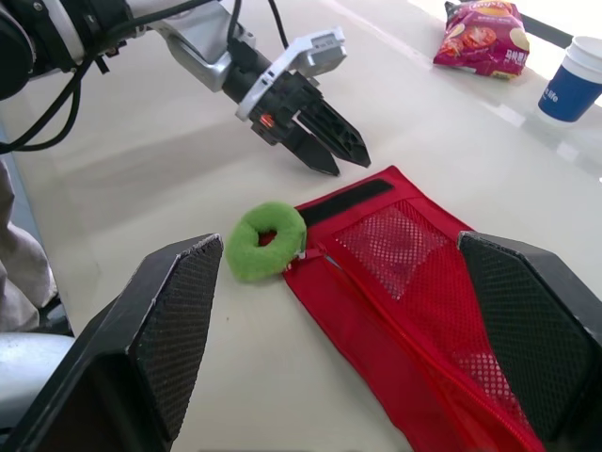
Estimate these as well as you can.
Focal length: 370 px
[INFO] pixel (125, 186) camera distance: 35 centimeters
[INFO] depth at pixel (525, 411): 7 centimeters
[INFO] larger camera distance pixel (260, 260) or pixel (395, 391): pixel (260, 260)
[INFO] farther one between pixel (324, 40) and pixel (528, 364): pixel (324, 40)
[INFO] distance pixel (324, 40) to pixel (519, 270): 32 centimeters
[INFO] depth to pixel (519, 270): 7 centimeters
